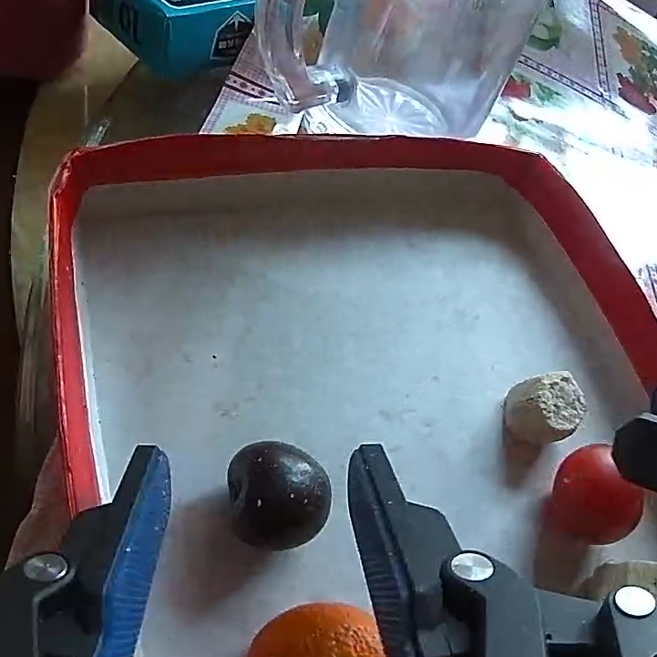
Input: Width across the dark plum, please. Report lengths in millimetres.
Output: It measures about 25 millimetres.
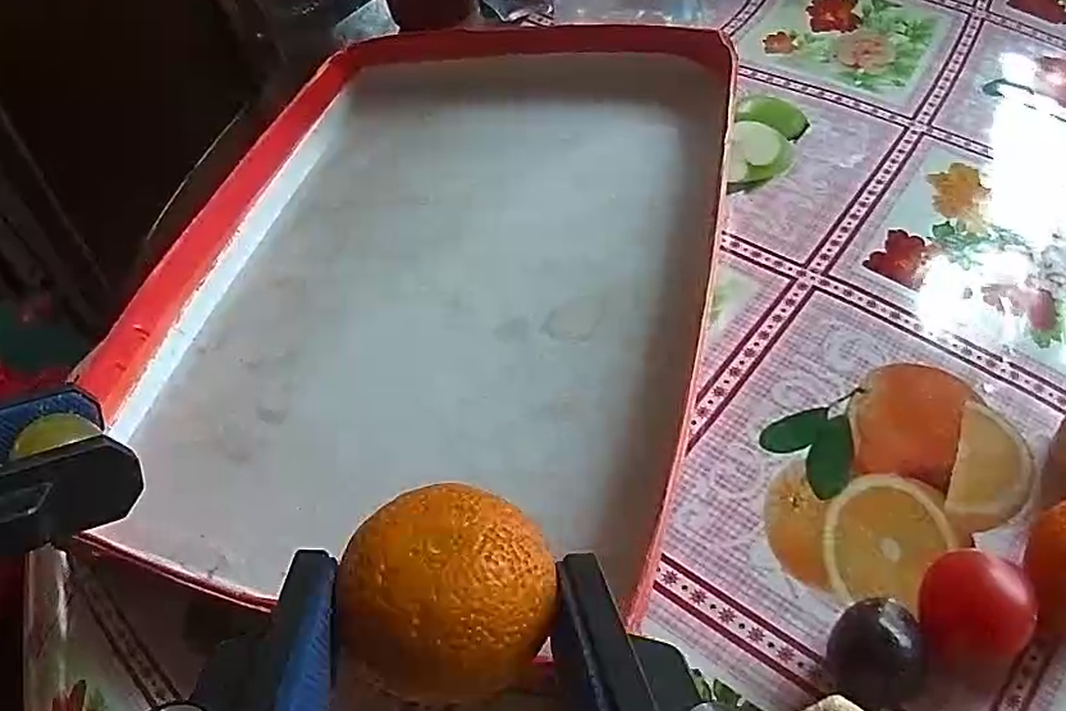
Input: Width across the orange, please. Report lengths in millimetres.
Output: It measures about 32 millimetres.
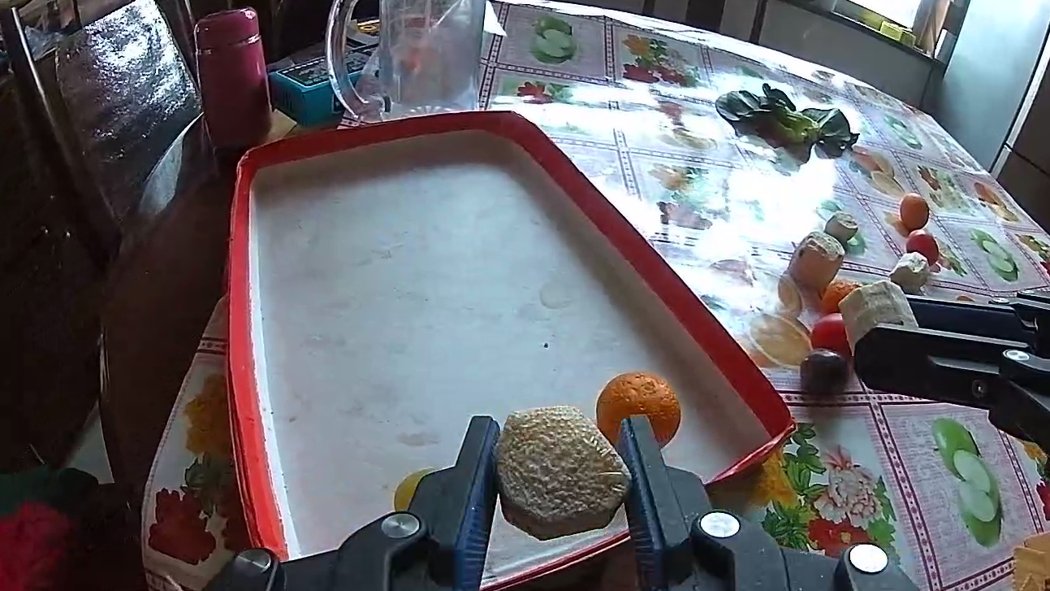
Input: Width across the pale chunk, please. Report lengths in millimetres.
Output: It measures about 26 millimetres.
